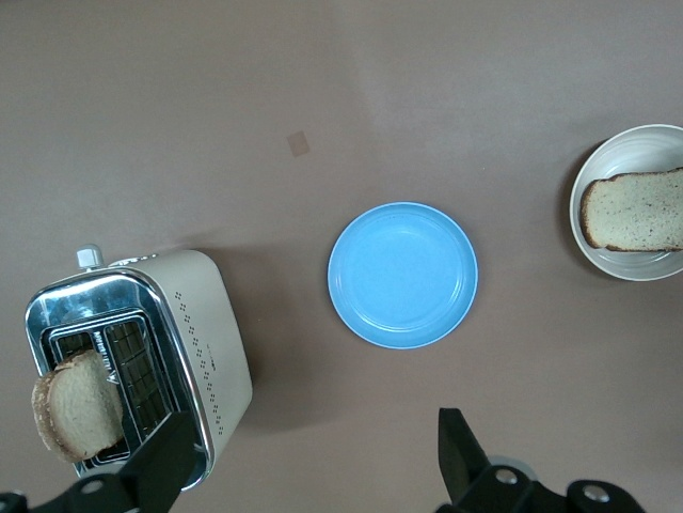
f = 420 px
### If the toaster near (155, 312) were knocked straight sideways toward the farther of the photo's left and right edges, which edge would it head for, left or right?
Right

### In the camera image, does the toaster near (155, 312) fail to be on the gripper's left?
No

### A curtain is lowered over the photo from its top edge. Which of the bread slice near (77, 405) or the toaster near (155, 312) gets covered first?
The toaster

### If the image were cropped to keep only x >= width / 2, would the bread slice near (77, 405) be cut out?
Yes

